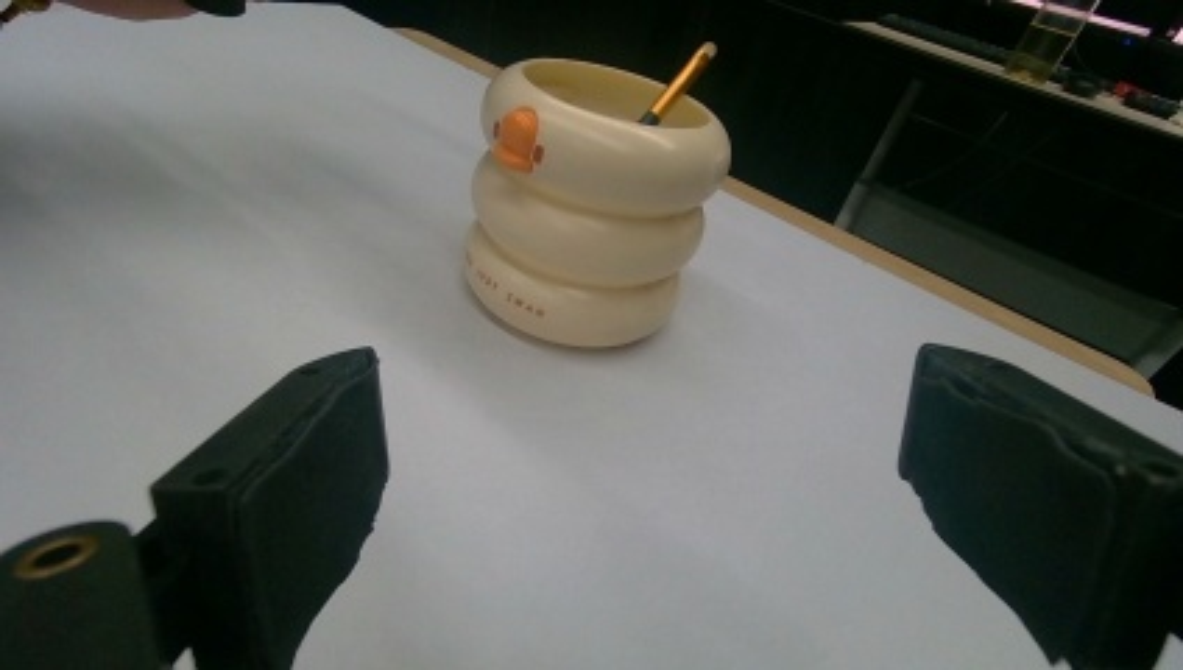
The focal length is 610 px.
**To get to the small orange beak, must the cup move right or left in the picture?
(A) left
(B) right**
A

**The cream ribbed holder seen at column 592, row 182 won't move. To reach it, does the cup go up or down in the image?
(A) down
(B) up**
A

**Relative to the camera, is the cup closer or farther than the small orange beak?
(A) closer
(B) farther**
B

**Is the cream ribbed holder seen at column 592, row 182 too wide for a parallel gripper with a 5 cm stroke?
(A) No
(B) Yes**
B

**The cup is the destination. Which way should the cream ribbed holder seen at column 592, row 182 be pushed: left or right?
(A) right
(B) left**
A

